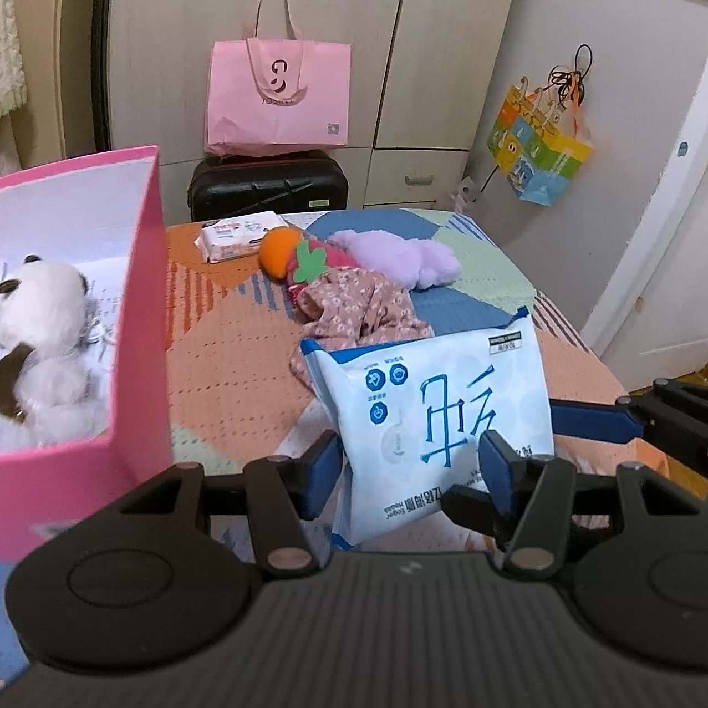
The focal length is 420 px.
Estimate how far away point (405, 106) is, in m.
1.030
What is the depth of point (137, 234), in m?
0.192
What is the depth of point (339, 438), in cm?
14.2
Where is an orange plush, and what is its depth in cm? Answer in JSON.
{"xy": [281, 250], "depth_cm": 33.7}
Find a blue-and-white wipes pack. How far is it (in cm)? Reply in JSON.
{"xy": [431, 400], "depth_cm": 15.8}
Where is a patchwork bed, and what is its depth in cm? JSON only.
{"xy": [226, 377], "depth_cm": 26.7}
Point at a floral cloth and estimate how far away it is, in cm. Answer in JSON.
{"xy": [359, 305], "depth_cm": 29.5}
